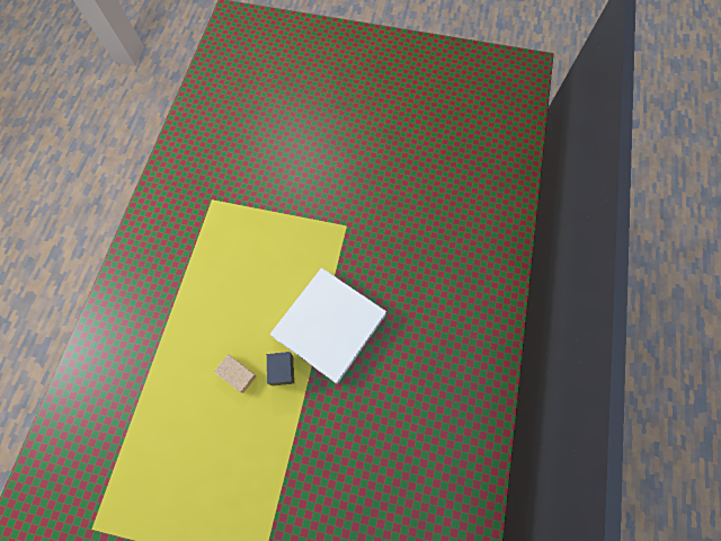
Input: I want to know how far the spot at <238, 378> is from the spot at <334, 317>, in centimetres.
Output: 21.2
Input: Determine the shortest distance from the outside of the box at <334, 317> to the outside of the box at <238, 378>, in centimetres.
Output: 7.7
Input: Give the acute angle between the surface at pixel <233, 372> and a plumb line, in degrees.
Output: 90
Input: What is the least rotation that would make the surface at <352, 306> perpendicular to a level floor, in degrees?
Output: 90
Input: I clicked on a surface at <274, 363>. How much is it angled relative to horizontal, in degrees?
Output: 0
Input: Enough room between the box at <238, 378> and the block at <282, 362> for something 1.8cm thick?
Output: Yes
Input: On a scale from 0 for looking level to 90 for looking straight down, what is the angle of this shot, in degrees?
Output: 70
